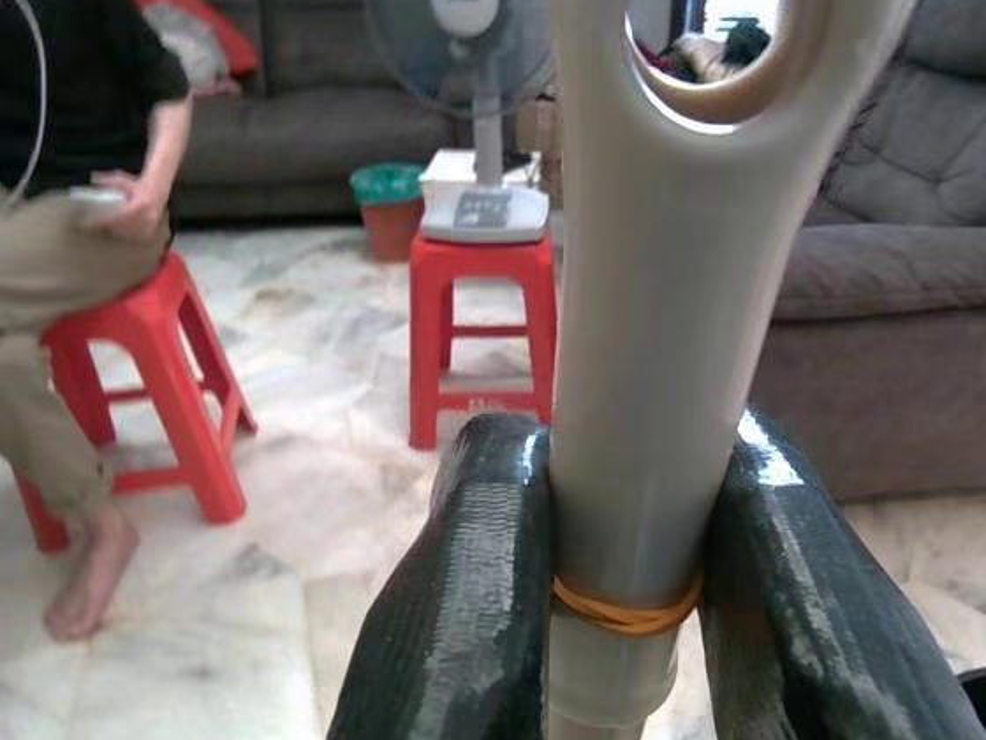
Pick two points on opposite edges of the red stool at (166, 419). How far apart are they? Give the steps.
Real span ≈ 40.4 cm
Edges: (108, 303), (218, 522)
Span in the image = √((218 − 108)² + (522 − 303)²) = 245 px
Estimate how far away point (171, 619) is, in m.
1.068
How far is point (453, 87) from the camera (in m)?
1.111
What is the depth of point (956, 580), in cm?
113.9
